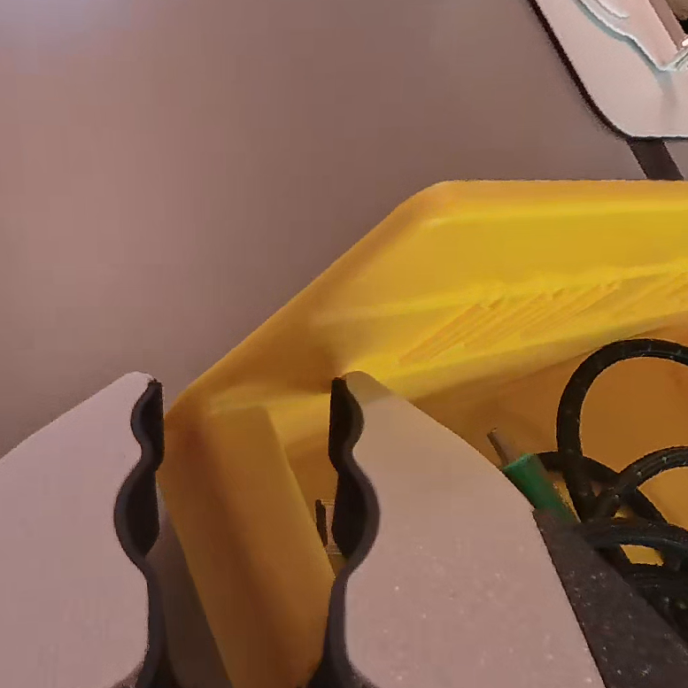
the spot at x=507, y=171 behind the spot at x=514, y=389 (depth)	87 millimeters
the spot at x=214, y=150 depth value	234 millimeters
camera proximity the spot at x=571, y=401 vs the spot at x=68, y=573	the spot at x=68, y=573
